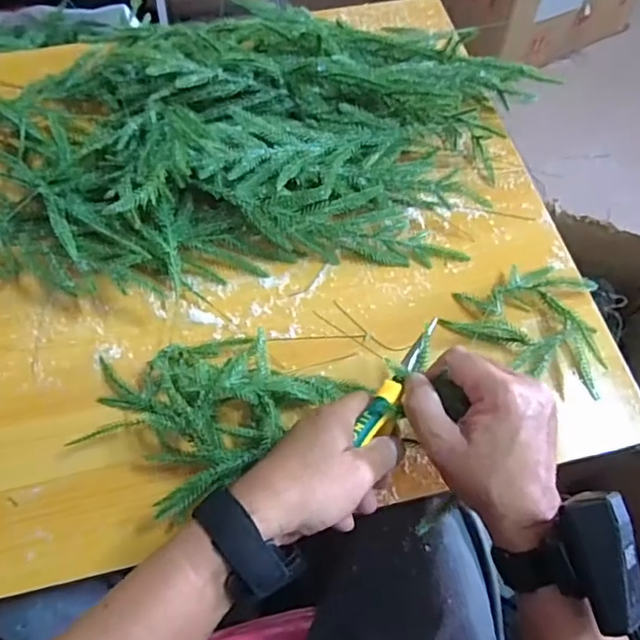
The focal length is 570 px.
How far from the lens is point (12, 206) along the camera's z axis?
551mm

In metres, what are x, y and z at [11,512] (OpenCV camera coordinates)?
(-0.237, 0.148, 0.435)

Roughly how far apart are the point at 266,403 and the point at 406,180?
0.25 meters

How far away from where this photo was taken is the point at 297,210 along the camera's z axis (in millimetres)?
517

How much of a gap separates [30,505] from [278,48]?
461mm

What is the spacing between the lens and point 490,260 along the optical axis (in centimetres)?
54.5

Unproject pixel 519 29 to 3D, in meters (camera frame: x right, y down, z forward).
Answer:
(0.430, -0.627, 1.220)

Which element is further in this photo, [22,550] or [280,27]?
[280,27]

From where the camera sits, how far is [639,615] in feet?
1.01

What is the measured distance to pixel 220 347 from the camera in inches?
19.49

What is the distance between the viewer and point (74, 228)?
1.635 ft

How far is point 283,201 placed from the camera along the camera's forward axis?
1.691 ft

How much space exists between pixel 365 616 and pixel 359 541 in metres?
0.06

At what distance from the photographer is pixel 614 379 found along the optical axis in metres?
0.50

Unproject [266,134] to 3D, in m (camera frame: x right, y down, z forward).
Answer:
(-0.049, -0.169, 0.514)

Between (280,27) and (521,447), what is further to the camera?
(280,27)

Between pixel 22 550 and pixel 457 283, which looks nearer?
pixel 22 550

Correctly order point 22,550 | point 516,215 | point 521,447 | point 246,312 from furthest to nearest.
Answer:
point 516,215 → point 246,312 → point 22,550 → point 521,447

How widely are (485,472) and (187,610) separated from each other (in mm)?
191

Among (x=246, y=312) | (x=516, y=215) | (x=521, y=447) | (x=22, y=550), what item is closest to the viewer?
(x=521, y=447)

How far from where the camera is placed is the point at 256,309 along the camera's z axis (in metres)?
0.52

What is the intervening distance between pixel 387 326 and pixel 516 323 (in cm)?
11.9

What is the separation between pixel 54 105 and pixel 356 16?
375 millimetres
